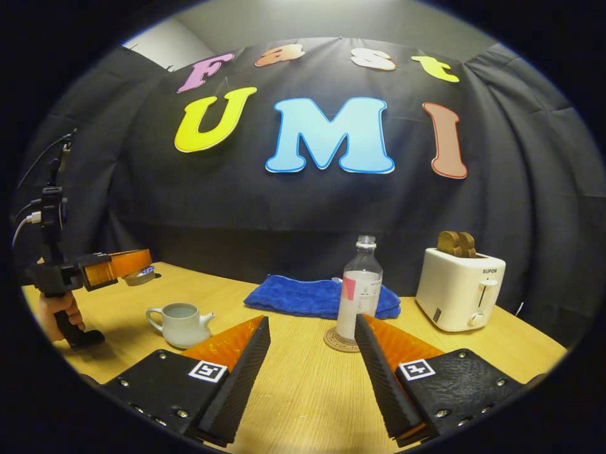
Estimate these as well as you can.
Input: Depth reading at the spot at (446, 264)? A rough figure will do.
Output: About 303 mm.
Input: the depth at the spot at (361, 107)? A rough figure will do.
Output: About 507 mm.
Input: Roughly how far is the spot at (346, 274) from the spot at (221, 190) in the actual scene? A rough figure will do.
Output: About 470 mm.
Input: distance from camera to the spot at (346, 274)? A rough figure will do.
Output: About 273 mm.
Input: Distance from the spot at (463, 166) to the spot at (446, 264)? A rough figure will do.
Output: About 417 mm.
